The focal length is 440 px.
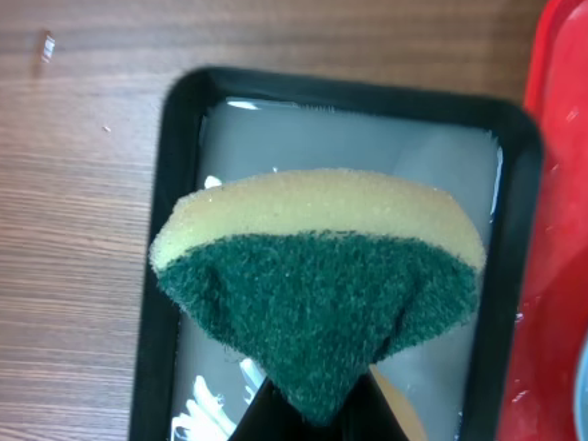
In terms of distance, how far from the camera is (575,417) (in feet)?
0.74

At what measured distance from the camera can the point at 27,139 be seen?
0.28 metres

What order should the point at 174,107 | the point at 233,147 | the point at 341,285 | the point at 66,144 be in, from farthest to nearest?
the point at 66,144 → the point at 233,147 → the point at 174,107 → the point at 341,285

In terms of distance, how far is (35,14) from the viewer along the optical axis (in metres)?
0.28

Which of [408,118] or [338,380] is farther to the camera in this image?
[408,118]

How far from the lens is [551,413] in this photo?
23.5 centimetres

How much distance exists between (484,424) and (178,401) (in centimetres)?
17.7

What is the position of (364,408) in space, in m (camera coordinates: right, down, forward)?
(0.011, 0.029, 0.067)

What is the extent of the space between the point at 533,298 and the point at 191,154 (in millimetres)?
208

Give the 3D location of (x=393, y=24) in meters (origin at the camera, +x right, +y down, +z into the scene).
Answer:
(0.056, -0.110, 0.240)

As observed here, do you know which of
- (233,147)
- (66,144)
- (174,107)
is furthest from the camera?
(66,144)

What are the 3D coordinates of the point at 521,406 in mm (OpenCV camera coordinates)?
(130, 106, 238)

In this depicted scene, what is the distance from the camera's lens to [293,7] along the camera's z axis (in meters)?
0.25

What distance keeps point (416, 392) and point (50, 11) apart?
320mm

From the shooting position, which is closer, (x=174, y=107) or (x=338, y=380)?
(x=338, y=380)

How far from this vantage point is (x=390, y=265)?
0.06 meters

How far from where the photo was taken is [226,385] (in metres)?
0.27

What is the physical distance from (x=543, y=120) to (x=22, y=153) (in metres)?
0.31

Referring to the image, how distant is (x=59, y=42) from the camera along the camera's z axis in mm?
276

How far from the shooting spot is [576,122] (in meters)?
0.22

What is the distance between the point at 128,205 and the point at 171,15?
117mm

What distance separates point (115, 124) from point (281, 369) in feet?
0.80

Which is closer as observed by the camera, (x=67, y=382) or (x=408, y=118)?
(x=408, y=118)
